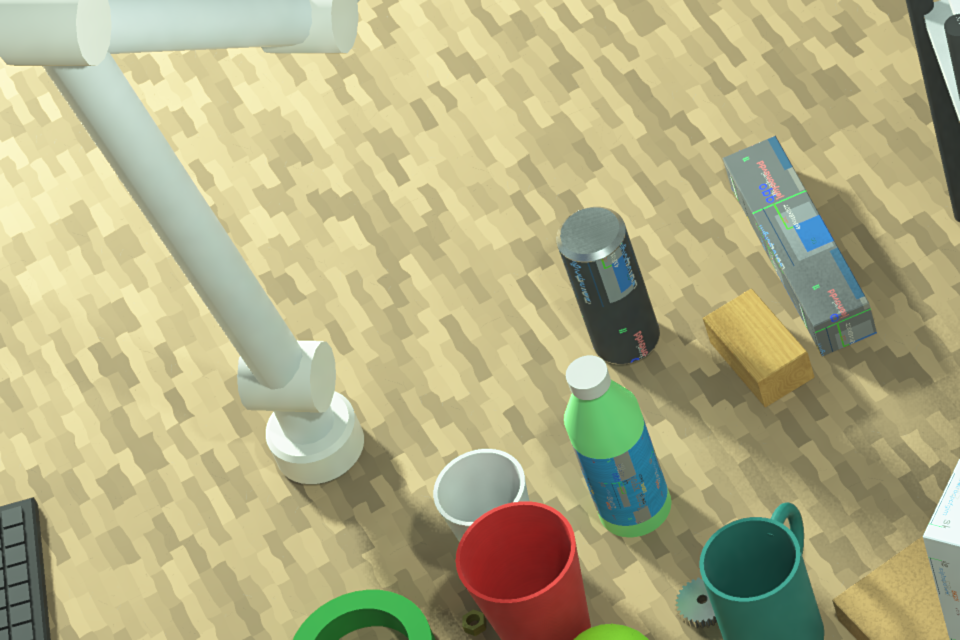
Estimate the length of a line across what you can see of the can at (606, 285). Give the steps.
True size ≈ 5.3 cm
Endpoints: (575, 296), (641, 274)
Size in the image = sqrt((641 - 575)^2 + (296 - 274)^2) = 70 px
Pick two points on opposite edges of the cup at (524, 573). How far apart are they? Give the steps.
True size ≈ 8.6 cm
Endpoints: (464, 585), (579, 564)
Size in the image = sqrt((579 - 464)^2 + (585 - 564)^2) = 117 px
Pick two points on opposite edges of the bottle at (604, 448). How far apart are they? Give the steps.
True size ≈ 5.5 cm
Endpoints: (577, 459), (648, 433)
Size in the image = sqrt((648 - 577)^2 + (459 - 433)^2) = 76 px
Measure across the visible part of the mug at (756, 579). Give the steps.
True size ≈ 7.1 cm
Endpoints: (706, 590), (806, 570)
Size in the image = sqrt((806 - 706)^2 + (590 - 570)^2) = 102 px
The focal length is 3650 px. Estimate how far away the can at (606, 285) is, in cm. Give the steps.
Depth = focal length * true size / size in the image = 3650 * 5.3 / 70 = 276.4 cm
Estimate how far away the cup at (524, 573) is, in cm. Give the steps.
Depth = focal length * true size / size in the image = 3650 * 8.6 / 117 = 268.3 cm
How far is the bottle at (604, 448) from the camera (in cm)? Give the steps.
Depth = focal length * true size / size in the image = 3650 * 5.5 / 76 = 264.1 cm
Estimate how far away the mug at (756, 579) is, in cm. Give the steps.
Depth = focal length * true size / size in the image = 3650 * 7.1 / 102 = 254.1 cm
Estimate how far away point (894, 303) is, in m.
2.775
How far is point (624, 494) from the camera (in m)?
2.656
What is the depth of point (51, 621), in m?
2.781
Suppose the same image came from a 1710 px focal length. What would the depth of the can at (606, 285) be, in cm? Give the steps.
Depth = focal length * true size / size in the image = 1710 * 5.3 / 70 = 129.5 cm
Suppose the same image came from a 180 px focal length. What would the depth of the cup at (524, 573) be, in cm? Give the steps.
Depth = focal length * true size / size in the image = 180 * 8.6 / 117 = 13.2 cm
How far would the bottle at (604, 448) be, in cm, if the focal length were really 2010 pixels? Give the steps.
Depth = focal length * true size / size in the image = 2010 * 5.5 / 76 = 145.5 cm
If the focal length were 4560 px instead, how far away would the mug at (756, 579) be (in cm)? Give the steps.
Depth = focal length * true size / size in the image = 4560 * 7.1 / 102 = 317.4 cm
